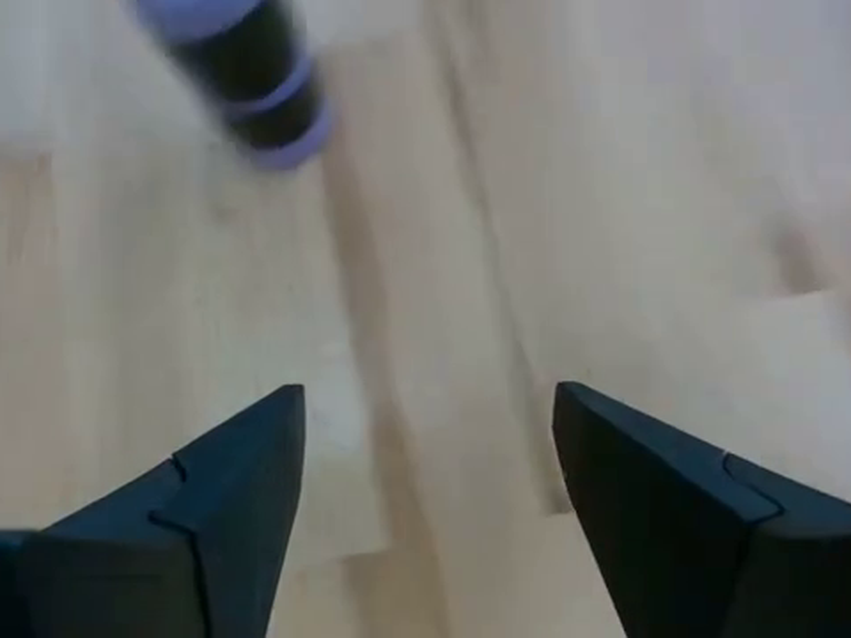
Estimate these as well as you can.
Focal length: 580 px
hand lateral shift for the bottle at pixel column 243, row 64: 43 millimeters to the left
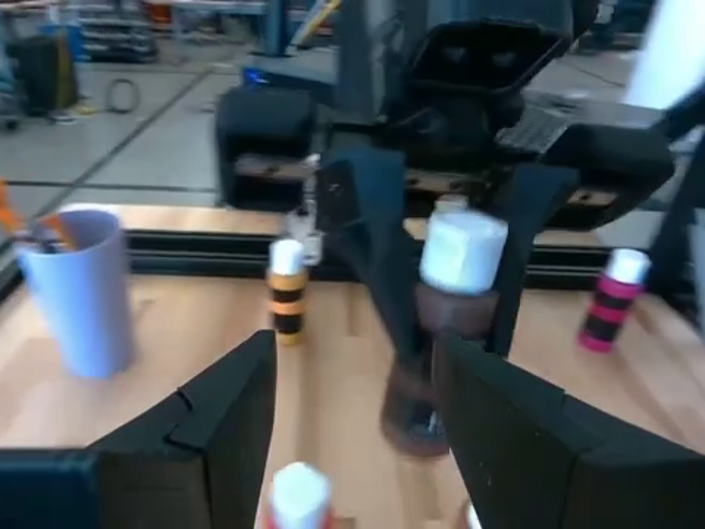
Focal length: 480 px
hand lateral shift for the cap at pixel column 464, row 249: 40 millimeters to the right
